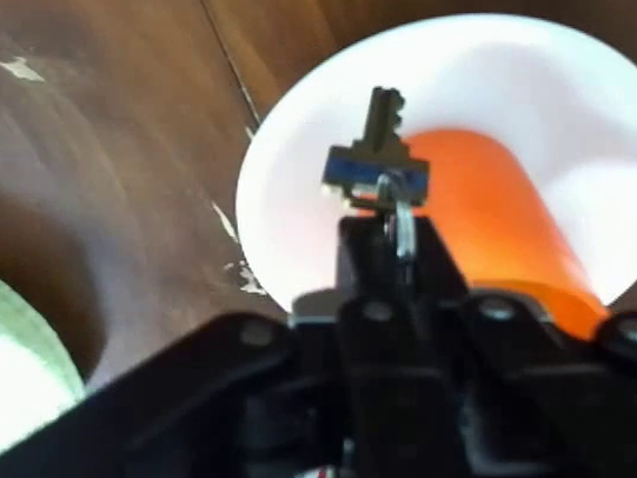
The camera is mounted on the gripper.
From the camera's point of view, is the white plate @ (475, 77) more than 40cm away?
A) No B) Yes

A

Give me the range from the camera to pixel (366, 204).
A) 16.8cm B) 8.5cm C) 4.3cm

A

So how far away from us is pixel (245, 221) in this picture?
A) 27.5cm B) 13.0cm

A

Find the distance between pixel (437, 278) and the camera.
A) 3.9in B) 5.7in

B

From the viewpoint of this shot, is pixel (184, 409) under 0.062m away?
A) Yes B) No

B

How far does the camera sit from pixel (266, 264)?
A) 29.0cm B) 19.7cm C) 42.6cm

A

